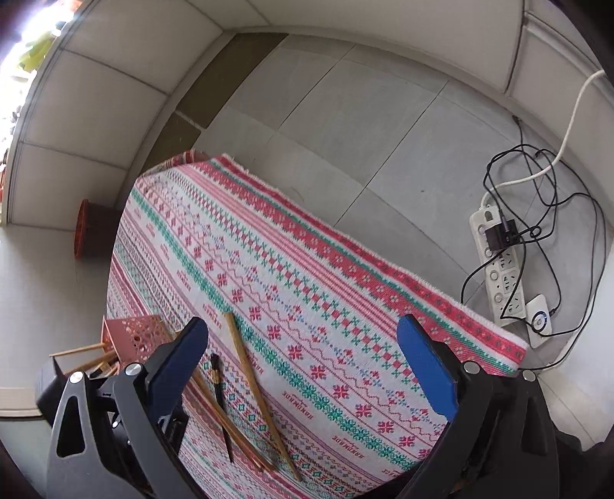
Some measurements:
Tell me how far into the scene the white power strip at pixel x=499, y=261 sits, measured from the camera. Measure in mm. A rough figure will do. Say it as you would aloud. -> Three hundred two millimetres
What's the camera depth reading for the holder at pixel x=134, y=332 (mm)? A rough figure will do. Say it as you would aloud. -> Two hundred sixty-three millimetres
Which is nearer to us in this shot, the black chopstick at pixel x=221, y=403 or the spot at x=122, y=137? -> The black chopstick at pixel x=221, y=403
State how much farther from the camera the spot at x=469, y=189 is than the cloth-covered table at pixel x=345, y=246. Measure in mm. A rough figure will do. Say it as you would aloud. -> One hundred thirty-five millimetres
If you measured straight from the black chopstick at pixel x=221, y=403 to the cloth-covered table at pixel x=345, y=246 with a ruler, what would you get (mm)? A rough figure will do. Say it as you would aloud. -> Two hundred fifty-four millimetres
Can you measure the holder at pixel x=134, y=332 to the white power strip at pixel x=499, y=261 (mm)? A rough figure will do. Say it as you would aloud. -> Five hundred eighty-nine millimetres
